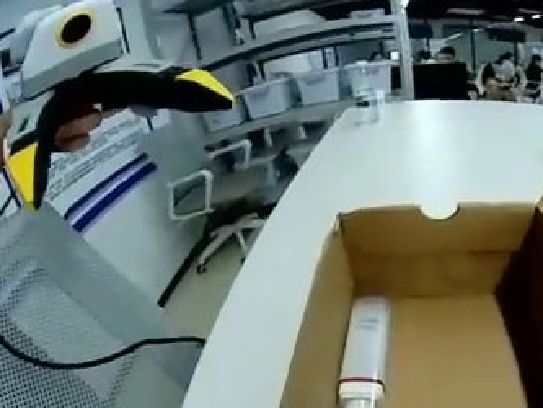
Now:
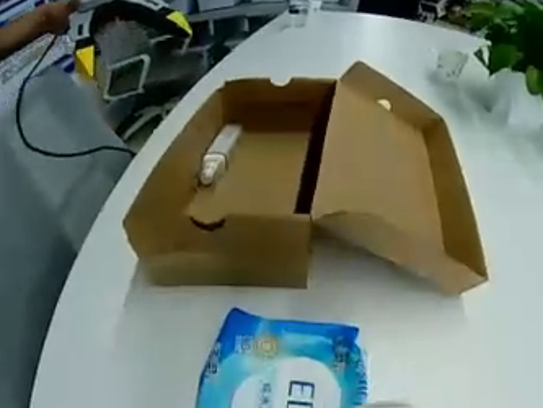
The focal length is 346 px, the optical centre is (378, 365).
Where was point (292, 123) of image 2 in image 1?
[466, 282]
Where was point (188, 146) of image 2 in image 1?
[311, 387]
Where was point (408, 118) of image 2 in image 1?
out of view
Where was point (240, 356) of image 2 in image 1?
out of view
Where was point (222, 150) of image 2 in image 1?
[374, 368]
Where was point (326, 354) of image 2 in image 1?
out of view
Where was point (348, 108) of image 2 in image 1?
out of view
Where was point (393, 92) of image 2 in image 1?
out of view
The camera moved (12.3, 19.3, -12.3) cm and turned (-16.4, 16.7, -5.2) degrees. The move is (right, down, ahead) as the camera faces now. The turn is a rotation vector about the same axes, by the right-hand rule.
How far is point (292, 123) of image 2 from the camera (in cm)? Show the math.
Same point in image 1: (466, 282)
Lens distortion: too large to triangulate
Depth by eye ≈ 38.4 cm
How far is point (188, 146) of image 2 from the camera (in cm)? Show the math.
Same point in image 1: (311, 387)
Lens distortion: too large to triangulate
Depth by eye ≈ 27.1 cm
